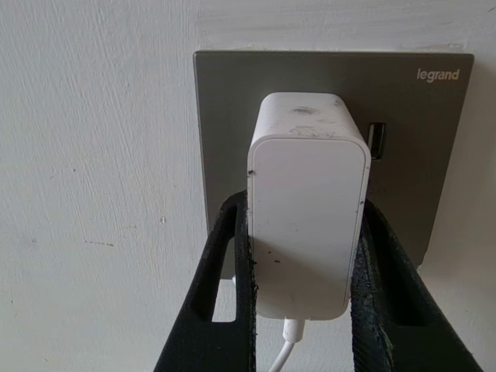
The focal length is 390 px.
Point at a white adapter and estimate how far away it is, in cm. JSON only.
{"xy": [307, 205], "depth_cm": 10.0}
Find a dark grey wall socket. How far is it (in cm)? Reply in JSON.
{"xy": [419, 150], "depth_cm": 13.6}
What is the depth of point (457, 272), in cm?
16.9
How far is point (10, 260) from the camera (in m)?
0.183
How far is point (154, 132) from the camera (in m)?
0.147
